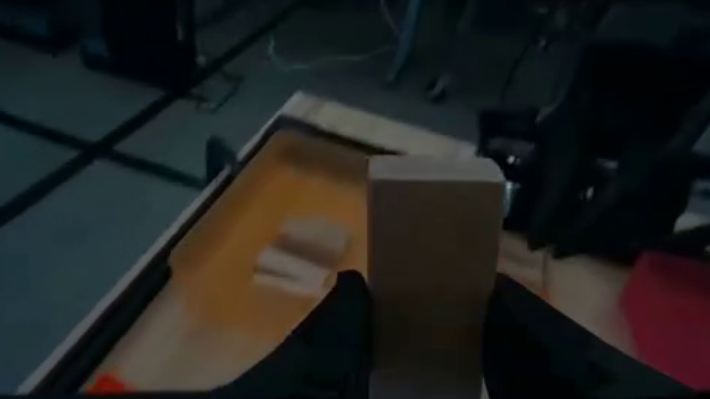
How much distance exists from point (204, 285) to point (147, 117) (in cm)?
185.7

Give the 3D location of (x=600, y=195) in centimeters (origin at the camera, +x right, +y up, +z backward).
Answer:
(12.7, 0.2, -24.0)

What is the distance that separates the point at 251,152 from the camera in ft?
2.08

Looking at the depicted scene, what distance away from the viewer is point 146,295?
463 mm

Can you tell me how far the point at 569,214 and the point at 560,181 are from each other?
19mm

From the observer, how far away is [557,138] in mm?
272

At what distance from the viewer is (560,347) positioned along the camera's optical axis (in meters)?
0.07

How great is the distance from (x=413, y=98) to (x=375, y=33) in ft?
2.85

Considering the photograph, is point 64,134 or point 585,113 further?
point 64,134

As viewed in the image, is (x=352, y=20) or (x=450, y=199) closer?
(x=450, y=199)

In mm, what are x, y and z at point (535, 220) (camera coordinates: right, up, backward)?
(95, -11, -246)

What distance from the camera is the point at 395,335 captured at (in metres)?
0.10

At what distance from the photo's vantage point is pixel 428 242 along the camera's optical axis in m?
0.09

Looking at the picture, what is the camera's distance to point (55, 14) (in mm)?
2393

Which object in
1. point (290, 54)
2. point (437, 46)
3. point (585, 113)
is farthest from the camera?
point (437, 46)

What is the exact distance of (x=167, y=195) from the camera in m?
1.79

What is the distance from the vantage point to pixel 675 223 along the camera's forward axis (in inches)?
9.79

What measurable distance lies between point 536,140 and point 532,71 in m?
3.15

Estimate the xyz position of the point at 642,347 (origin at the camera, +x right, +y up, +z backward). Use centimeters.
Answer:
(31.2, -16.1, -49.2)

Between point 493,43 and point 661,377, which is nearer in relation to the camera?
point 661,377

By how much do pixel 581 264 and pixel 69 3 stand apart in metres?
2.58

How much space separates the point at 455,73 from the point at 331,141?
2.46m

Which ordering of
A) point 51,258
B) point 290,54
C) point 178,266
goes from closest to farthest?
point 178,266 < point 51,258 < point 290,54
